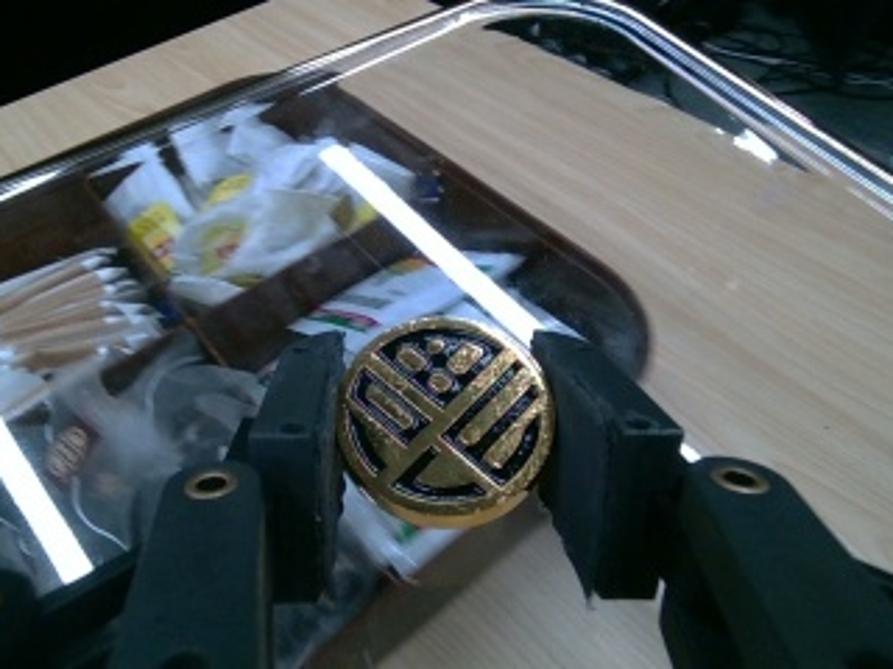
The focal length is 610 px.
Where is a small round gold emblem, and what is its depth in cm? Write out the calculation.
Pixel: (445, 430)
Opposite edges: (446, 319), (446, 525)
Size in pixels = 525 - 319 = 206 px
Real size ≈ 3.1 cm
Depth = focal length × real size / size in pixels = 610 × 3.1 / 206 = 9.2 cm
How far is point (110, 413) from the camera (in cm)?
19.8
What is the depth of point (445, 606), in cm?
20.9
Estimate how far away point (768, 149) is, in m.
0.36
